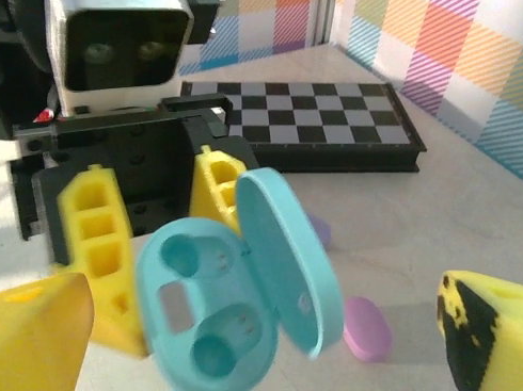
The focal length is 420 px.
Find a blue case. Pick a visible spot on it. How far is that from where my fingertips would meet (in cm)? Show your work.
Where the fingertips would meet: pixel (264, 294), depth ≈ 9.3 cm
Blue case: pixel (268, 278), depth ≈ 14.1 cm
Ahead = object depth − fingertip depth = 14.1 − 9.3 = 4.8 cm
Right of the fingertips ≈ 0.2 cm
Down from the fingertips ≈ 1.3 cm
Distance = √(ahead² + right² + down²) = √(4.8² + 0.2² + 1.3²) = 5.0 cm
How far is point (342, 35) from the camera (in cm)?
92.0
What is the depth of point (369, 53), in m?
0.85
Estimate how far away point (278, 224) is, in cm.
13.0
